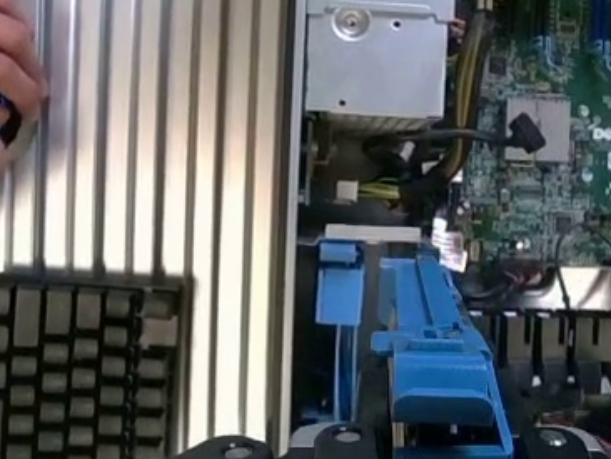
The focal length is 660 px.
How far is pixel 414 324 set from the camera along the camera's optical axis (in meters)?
0.155

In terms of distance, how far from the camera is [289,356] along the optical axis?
0.298 m

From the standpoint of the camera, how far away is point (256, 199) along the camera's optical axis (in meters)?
0.467

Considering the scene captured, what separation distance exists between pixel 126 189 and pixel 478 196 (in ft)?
0.800

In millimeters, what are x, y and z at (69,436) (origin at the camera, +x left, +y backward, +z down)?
(152, -449, 134)

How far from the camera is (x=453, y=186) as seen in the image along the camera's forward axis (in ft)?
1.280

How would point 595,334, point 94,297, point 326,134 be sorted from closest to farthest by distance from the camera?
point 326,134, point 595,334, point 94,297

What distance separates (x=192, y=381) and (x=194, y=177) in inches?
5.61

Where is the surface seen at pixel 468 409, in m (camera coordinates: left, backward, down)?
(-0.028, -0.113, 0.032)

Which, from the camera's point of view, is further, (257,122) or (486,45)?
(257,122)

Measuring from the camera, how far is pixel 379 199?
1.299 feet

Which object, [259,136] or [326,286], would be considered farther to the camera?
[259,136]

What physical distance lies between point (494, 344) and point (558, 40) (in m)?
0.214

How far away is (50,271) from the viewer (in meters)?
0.479

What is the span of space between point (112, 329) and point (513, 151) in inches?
11.34

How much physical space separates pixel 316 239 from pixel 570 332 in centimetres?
16.8

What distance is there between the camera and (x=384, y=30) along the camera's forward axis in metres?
0.289

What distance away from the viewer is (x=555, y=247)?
442mm

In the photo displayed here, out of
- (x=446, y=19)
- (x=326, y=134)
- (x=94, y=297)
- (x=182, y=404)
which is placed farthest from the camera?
(x=182, y=404)

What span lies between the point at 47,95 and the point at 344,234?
0.269m

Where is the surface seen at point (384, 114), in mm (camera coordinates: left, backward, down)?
(-36, -293, -52)

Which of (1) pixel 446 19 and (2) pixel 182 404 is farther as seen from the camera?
(2) pixel 182 404

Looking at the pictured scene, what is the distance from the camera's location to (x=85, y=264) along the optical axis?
0.477 metres
